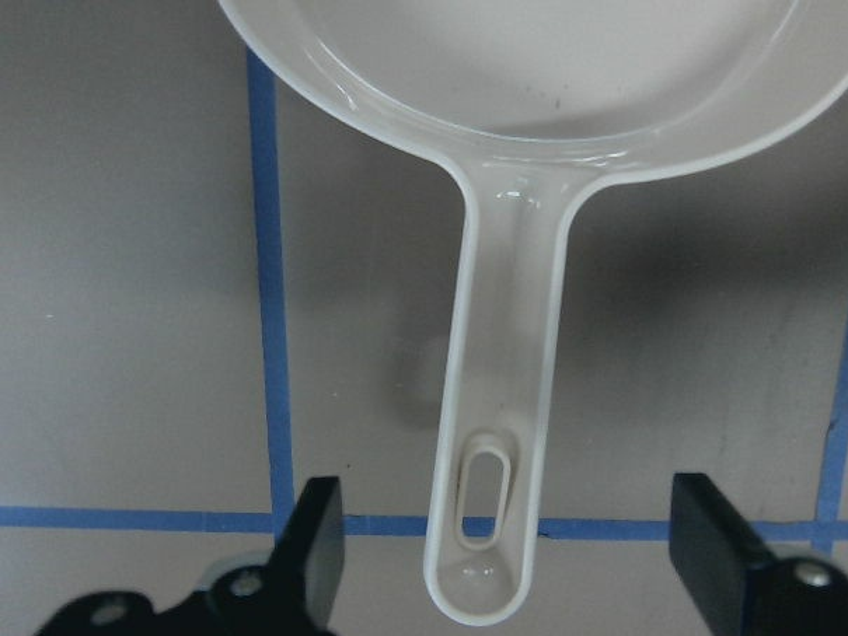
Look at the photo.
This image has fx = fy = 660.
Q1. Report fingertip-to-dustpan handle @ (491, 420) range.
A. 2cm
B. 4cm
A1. B

